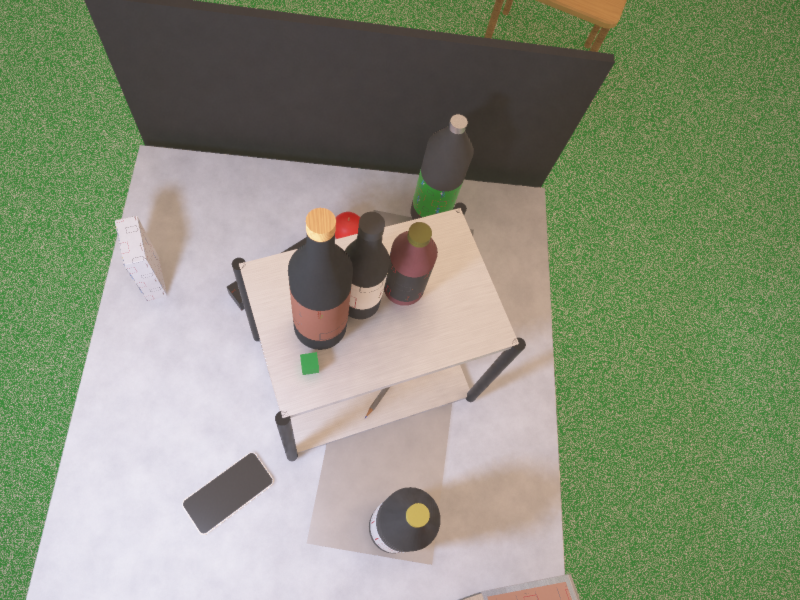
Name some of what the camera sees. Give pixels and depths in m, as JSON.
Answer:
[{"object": "bottle", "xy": [442, 169], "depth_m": 1.158}]

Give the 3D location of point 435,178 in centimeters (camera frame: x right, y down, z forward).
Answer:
(6.7, -23.1, 119.1)

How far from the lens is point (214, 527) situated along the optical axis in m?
1.081

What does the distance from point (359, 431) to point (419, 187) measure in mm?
494

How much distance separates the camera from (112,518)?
1075mm

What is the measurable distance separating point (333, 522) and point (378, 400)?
0.754ft

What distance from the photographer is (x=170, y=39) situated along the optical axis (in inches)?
44.49

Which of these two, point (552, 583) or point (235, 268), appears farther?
point (552, 583)

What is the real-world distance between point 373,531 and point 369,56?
833 millimetres

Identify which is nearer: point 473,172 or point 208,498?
point 208,498

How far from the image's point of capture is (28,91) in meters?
2.288

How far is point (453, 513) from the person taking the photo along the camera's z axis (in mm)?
1144

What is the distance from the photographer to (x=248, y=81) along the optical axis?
48.05 inches

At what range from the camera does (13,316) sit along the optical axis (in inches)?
77.47

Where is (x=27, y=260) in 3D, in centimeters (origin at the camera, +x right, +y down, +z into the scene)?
(-121.2, -12.9, 204.3)

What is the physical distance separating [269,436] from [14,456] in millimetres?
1109

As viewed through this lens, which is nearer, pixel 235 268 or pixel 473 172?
pixel 235 268

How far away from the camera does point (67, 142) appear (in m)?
2.227
